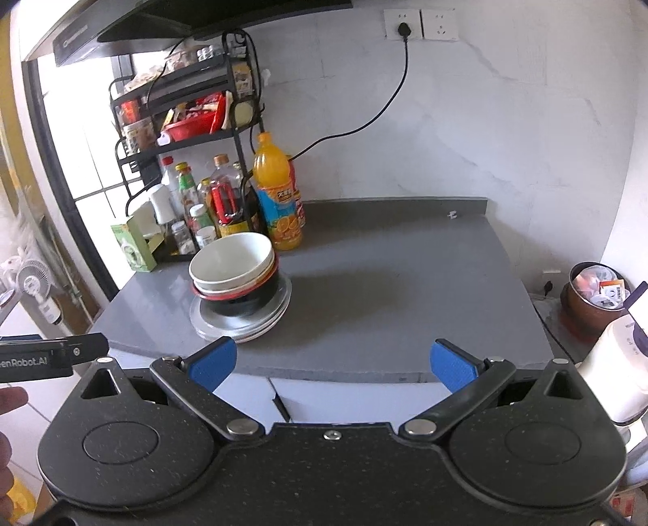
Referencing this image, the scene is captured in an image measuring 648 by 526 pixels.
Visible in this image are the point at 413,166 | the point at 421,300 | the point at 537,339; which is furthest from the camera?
the point at 413,166

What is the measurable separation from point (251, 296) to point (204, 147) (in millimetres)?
478

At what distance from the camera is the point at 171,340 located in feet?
1.58

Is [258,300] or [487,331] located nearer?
[487,331]

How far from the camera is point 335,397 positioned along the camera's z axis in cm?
41.3

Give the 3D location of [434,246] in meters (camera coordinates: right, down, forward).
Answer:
(0.216, -0.047, 0.619)

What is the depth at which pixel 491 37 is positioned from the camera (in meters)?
0.43

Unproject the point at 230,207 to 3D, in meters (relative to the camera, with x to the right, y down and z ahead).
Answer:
(-0.231, -0.136, 0.643)

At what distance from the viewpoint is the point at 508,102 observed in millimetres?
514

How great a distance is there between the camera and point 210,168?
731 millimetres

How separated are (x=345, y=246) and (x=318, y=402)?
0.35 m

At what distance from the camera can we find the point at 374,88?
1.839 ft

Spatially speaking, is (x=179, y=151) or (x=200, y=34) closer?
(x=200, y=34)

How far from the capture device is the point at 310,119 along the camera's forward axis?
627 millimetres

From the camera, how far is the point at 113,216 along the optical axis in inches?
36.48

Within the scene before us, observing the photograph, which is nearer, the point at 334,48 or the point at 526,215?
the point at 334,48

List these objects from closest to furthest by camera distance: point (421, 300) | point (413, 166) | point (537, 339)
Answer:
point (537, 339)
point (421, 300)
point (413, 166)

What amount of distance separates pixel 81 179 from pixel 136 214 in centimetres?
55.4

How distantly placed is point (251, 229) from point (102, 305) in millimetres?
1272

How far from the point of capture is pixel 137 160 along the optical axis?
608 mm

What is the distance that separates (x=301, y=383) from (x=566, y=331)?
0.67 m

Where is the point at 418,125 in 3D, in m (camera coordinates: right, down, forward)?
(0.190, -0.315, 0.596)

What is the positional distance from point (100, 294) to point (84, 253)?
0.27 m
